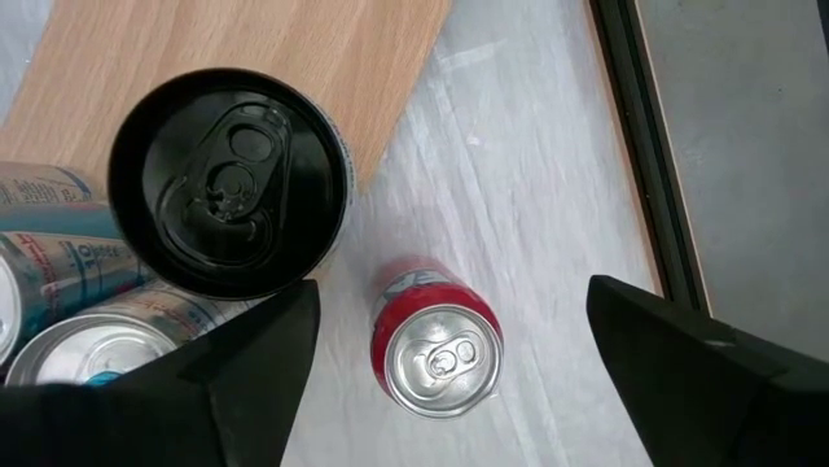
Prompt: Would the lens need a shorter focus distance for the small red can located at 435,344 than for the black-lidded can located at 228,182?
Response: no

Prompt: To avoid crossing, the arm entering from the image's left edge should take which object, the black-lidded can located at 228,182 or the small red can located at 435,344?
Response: the black-lidded can

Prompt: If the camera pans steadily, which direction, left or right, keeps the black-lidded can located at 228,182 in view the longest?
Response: left

